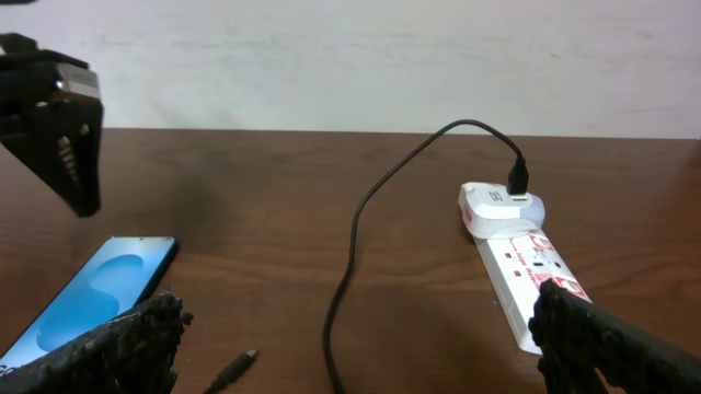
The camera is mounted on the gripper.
[request] Give me the depth of the point at [623, 255].
a) 162 millimetres
b) 347 millimetres
[reply] b)
[request] i need the depth for the point at [307, 108]
a) 348 millimetres
b) 585 millimetres
[reply] b)
[request] Determine whether the point at [24, 346] or the point at [303, 74] is closer to the camera.
a) the point at [24, 346]
b) the point at [303, 74]
[reply] a)
[request] Which one's nearer, the point at [196, 45] or the point at [571, 228]?
a) the point at [196, 45]
b) the point at [571, 228]
[reply] b)
[request] Is the point at [640, 145] at less than 1000 millimetres from the camera?
a) Yes
b) No
[reply] a)
[request] Next, the distance between the point at [24, 346] and the point at [623, 255].
a) 1030 millimetres
b) 520 millimetres
c) 262 millimetres
[reply] b)
[request] Between the point at [303, 74] and the point at [307, 108], how far is it?
a) 30 millimetres
b) 55 millimetres
c) 99 millimetres
d) 17 millimetres
[reply] b)
